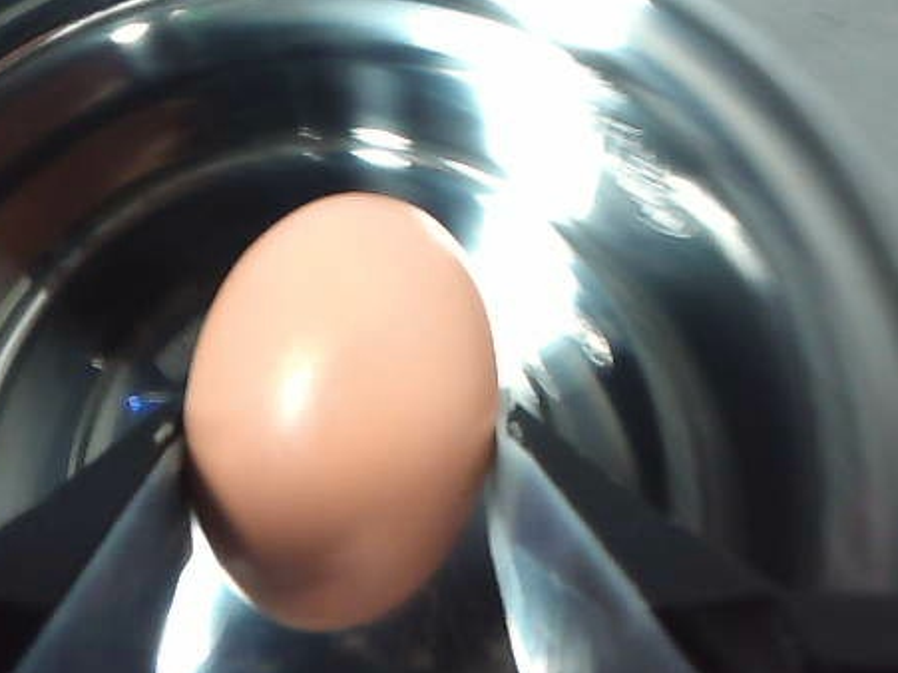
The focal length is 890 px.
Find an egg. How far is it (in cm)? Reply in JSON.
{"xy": [339, 409], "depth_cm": 10.2}
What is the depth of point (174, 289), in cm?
25.3
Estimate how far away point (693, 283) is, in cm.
18.5
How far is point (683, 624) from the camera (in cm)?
7.5
